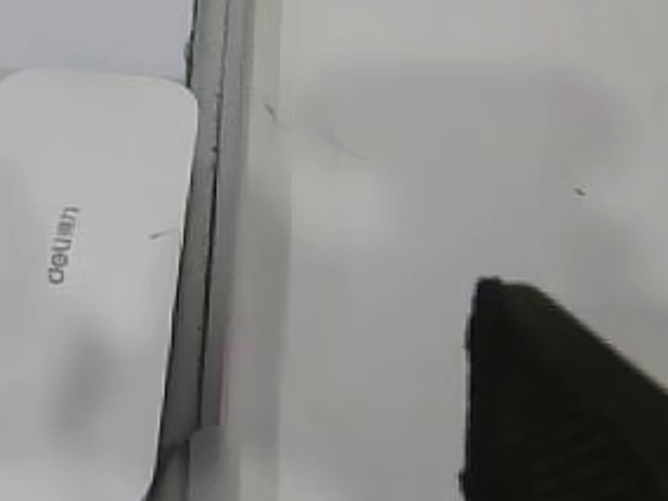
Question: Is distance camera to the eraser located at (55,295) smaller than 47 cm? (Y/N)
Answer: Y

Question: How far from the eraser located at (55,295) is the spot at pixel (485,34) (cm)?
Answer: They're about 18.6 cm apart.

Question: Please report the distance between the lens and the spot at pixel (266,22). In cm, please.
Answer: It's roughly 39.2 cm from the lens.

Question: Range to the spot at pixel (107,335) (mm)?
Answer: About 284 mm from the camera.

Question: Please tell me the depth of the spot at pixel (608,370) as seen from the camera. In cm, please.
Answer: I'd estimate 10.2 cm.

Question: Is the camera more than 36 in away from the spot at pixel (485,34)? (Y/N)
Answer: N

